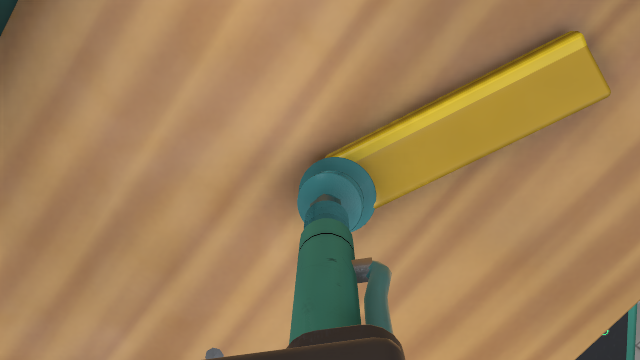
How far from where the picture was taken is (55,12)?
8.25 inches

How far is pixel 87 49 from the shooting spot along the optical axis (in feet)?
0.704

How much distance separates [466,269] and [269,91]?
0.395ft

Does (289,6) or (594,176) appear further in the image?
(594,176)

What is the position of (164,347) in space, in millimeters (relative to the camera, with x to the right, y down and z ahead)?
(-76, 82, 265)

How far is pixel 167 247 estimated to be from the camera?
24.6cm

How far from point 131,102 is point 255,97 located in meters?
0.051

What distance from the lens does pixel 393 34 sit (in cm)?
21.1

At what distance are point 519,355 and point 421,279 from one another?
66 millimetres

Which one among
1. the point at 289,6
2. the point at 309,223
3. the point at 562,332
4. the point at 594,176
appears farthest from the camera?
the point at 562,332

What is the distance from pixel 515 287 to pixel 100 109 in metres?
0.200

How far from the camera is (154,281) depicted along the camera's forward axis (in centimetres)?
25.2

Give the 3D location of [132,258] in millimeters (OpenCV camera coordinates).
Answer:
(-86, 36, 248)

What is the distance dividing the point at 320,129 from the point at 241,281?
0.082 m

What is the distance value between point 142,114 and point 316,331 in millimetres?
141

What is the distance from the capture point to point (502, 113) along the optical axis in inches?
8.22

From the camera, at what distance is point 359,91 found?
0.220 meters

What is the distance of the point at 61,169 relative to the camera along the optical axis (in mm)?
233

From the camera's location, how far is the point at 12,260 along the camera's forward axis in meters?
0.249

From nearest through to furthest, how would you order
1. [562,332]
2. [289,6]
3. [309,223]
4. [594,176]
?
[309,223] → [289,6] → [594,176] → [562,332]

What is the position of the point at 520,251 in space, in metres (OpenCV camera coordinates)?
(0.091, 0.032, 0.245)

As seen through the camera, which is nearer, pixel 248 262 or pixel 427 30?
pixel 427 30

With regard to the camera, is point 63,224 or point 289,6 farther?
point 63,224
